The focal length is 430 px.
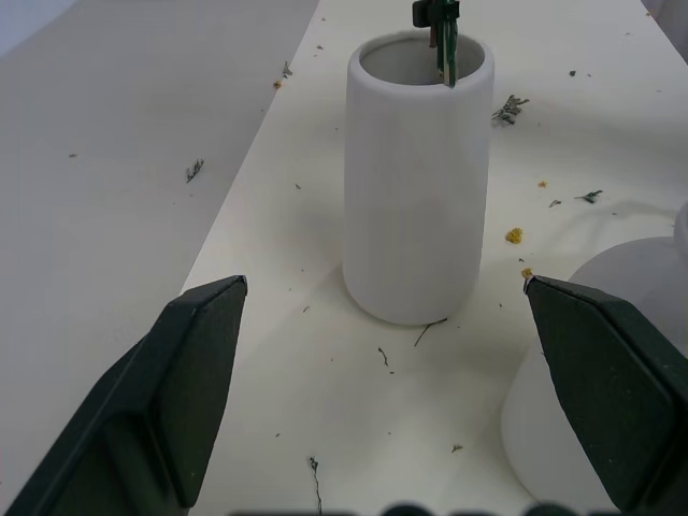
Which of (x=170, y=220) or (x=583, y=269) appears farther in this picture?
(x=170, y=220)

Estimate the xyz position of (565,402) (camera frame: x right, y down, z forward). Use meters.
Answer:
(0.046, 0.029, 0.086)

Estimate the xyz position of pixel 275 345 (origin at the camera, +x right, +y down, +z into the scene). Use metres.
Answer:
(-0.038, 0.048, 0.242)

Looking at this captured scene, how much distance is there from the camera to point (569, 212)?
0.943ft

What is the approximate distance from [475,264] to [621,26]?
1.357 feet

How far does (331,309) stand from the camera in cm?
25.3

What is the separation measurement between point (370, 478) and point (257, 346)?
0.308 feet

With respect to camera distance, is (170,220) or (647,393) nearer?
(647,393)

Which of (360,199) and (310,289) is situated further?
(310,289)

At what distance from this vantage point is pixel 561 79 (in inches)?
15.52

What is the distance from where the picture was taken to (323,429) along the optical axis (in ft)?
0.687

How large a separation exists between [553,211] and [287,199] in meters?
0.189

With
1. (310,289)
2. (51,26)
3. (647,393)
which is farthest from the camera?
(51,26)

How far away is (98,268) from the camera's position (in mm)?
295

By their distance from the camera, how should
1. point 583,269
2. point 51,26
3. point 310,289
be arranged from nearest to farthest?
1. point 583,269
2. point 310,289
3. point 51,26

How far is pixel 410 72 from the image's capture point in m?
0.183

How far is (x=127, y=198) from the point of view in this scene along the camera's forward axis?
0.342 meters

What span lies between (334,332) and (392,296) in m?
0.045

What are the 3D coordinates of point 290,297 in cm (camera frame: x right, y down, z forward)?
(-3.2, 2.2, 26.2)

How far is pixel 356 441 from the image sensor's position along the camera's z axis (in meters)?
0.204

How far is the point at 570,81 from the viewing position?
0.390m

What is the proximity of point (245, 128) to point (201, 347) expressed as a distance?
35.0 centimetres
